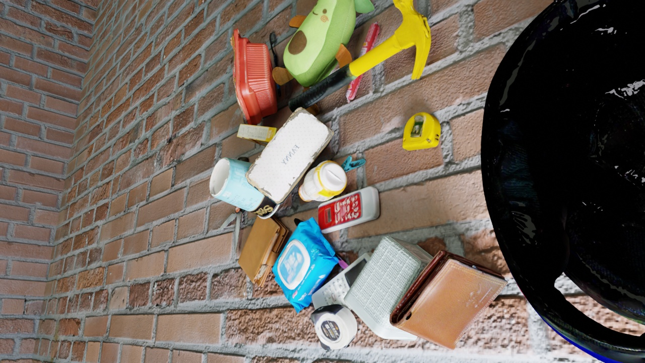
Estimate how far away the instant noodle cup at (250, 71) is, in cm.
100.7
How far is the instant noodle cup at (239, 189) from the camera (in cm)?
91.0
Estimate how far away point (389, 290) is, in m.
0.591
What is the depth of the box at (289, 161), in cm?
84.2
